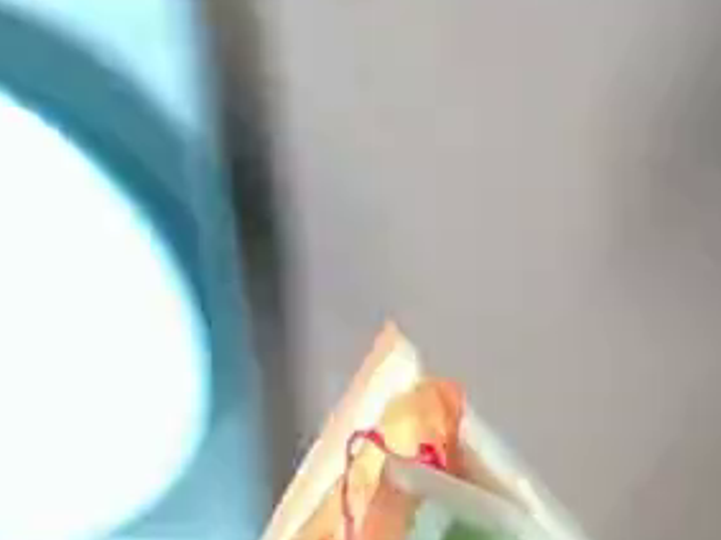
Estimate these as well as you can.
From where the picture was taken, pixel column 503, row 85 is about 27.4cm away.
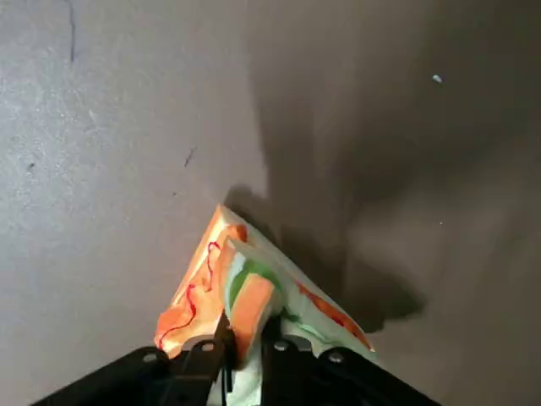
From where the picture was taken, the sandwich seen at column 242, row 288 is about 12.6cm away.
